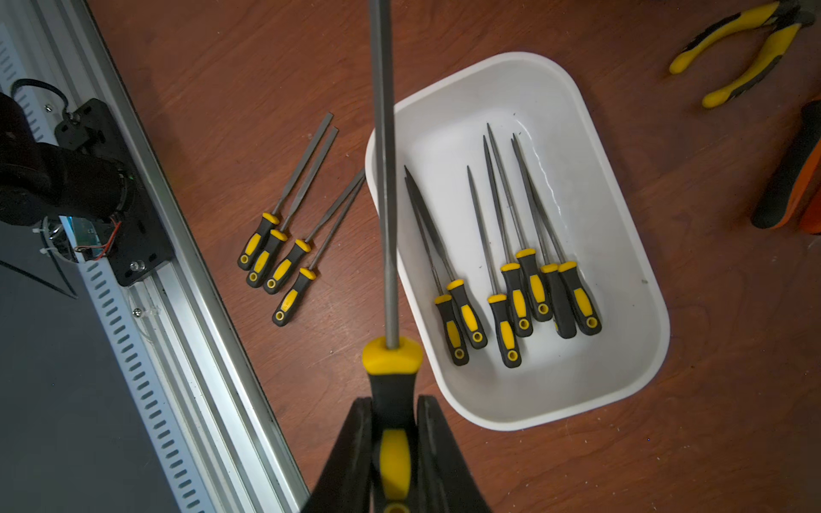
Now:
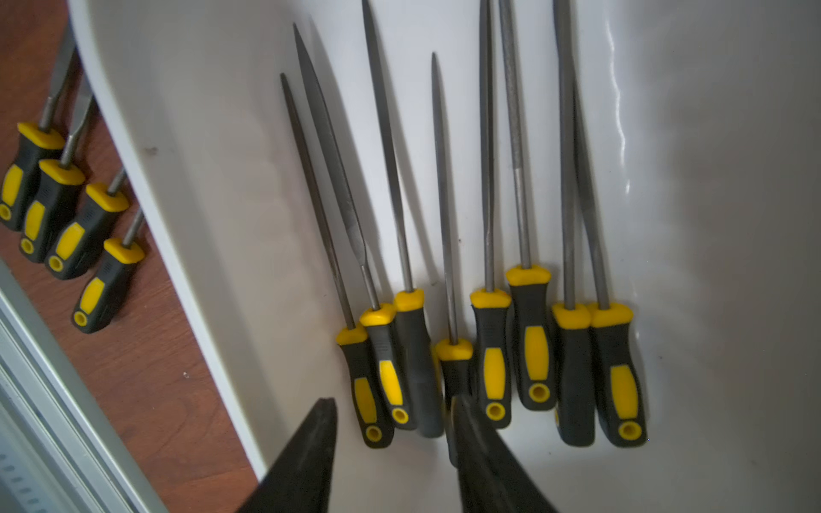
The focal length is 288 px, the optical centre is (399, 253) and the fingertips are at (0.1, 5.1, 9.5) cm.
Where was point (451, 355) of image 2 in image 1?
[496, 299]
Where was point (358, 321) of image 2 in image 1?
[445, 289]
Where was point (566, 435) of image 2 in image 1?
[562, 331]
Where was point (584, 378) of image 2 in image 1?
[563, 297]
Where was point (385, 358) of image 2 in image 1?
[464, 304]
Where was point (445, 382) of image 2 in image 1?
[495, 316]
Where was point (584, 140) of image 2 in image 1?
[536, 192]
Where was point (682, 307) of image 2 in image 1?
[598, 255]
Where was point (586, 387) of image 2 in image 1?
[565, 301]
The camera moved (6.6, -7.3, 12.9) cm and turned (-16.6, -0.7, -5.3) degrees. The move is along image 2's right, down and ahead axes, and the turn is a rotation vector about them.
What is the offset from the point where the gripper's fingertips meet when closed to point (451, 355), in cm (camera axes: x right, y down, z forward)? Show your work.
Match in image 1: (496, 299)
Lens distortion: small
Without the rotation = (496, 299) rotated by (16.6, 0.7, 5.3) degrees = (498, 224)
Parallax in y = 224 − 355 = -131 px
Pixels from centre = 224 − 253 = -29 px
Depth = (focal length × move down − pixels from centre × move ahead) / parallax = (288 × (-7.3) − (-29) × 12.9) / (-131) = (-2102.4 − (-374.1)) / (-131) = -1728.3 / (-131) = 13.2 cm
Right of the camera ≈ 2.4 cm
Down from the camera ≈ 4.4 cm
From the fingertips = (right, down, depth) − fingertips = (2.4, 4.4, 13.2) − (0.1, 5.1, 9.5) = (2.3, -0.7, 3.7) cm
Between the fingers? no
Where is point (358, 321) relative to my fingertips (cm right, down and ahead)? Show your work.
Match in image 1: (445, 289)
Lens distortion: small
Without the rotation = (445, 289) rotated by (16.6, 0.7, 5.3) degrees = (449, 209)
Parallax in y = 209 − 321 = -112 px
Pixels from centre = 209 − 253 = -44 px
Depth = (focal length × move down − pixels from centre × move ahead) / parallax = (288 × (-7.3) − (-44) × 12.9) / (-112) = (-2102.4 − (-567.6)) / (-112) = -1534.8 / (-112) = 13.7 cm
Right of the camera ≈ -2.0 cm
Down from the camera ≈ 3.0 cm
From the fingertips = (right, down, depth) − fingertips = (-2.0, 3.0, 13.7) − (0.1, 5.1, 9.5) = (-2.1, -2.1, 4.2) cm
Between the fingers? no
